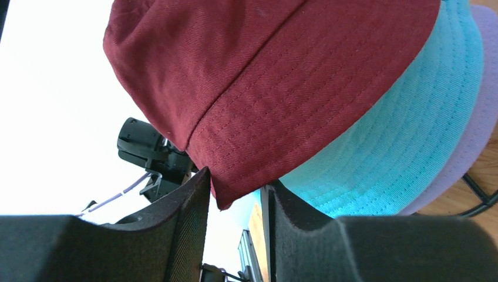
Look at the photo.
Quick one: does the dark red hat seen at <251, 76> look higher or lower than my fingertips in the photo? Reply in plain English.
The dark red hat seen at <251, 76> is higher in the photo.
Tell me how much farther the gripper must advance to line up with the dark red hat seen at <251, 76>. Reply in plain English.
Estimated 2.1 cm.
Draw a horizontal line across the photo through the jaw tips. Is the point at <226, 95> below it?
No.
